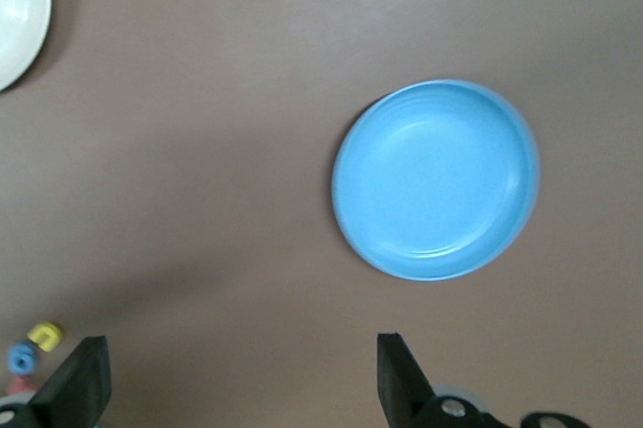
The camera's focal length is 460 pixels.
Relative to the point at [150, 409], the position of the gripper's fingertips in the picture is higher.
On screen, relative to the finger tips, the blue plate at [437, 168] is higher.
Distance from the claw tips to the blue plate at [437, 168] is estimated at 0.35m.
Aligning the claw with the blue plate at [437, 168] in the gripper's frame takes 0.18m to the right and 0.03m up.
